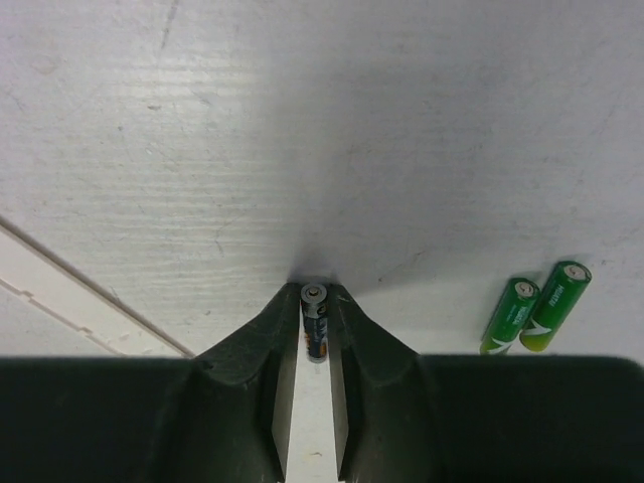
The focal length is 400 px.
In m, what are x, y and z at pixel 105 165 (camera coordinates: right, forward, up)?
(-0.061, 0.112, 0.021)

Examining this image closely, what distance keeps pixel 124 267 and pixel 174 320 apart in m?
0.034

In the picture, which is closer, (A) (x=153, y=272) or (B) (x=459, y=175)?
(B) (x=459, y=175)

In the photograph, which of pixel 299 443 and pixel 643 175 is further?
pixel 299 443

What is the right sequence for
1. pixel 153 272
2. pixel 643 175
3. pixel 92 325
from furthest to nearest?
pixel 92 325 → pixel 153 272 → pixel 643 175

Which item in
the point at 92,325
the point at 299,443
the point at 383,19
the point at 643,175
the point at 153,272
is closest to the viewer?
the point at 383,19

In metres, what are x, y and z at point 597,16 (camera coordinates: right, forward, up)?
(0.059, 0.083, 0.047)

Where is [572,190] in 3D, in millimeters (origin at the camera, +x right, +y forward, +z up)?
(73, 114, 14)

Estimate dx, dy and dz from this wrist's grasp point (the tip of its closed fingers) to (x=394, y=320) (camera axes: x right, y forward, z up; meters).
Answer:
(0.033, 0.012, -0.014)

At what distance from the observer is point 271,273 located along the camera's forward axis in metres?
0.142

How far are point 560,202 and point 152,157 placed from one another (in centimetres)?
11.9

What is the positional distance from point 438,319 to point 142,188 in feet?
0.390

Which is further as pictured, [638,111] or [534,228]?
[534,228]

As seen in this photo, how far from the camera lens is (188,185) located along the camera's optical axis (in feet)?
0.381

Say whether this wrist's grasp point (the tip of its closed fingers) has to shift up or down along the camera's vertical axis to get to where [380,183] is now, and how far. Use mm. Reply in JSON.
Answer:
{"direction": "up", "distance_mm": 35}

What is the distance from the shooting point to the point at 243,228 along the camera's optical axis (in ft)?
0.418

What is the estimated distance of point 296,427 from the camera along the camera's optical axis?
0.240m

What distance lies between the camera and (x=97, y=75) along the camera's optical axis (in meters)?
0.094

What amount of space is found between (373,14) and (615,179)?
8.3 centimetres

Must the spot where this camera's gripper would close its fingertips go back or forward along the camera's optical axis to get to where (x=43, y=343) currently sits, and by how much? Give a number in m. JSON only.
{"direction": "forward", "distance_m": 0.030}

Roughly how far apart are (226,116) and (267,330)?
2.14 inches

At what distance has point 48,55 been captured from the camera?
0.091 metres

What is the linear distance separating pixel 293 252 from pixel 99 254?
0.068 metres

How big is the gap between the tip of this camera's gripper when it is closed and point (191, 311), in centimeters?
5.1

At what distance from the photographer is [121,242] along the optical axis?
13.3 cm

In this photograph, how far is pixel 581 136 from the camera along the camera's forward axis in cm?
10.2

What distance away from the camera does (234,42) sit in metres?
0.088
